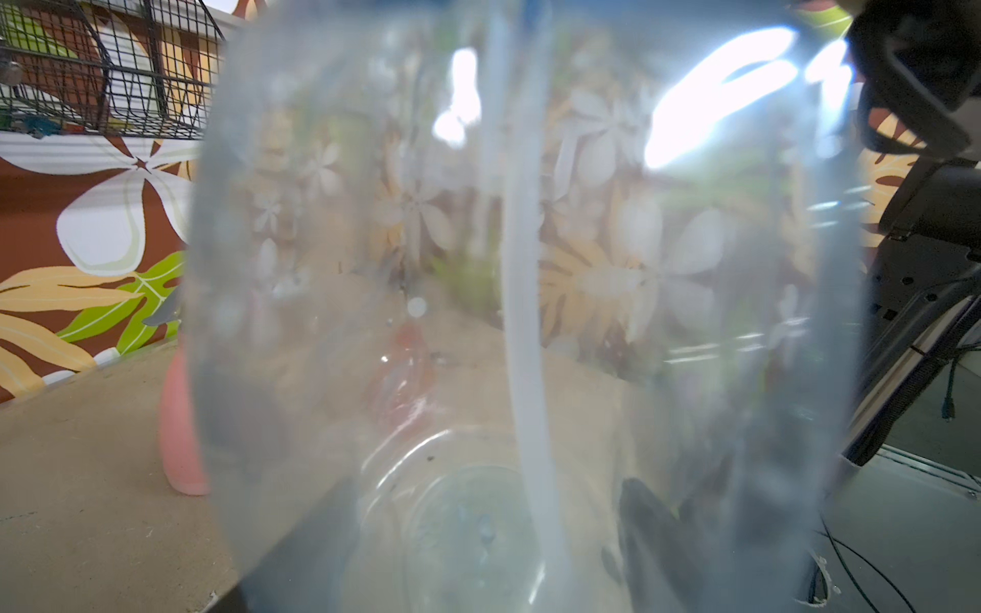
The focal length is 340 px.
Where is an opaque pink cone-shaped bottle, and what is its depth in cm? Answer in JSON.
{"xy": [177, 425], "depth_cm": 29.8}
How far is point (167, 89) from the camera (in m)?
0.42
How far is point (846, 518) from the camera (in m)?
0.45
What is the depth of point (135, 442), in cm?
35.8
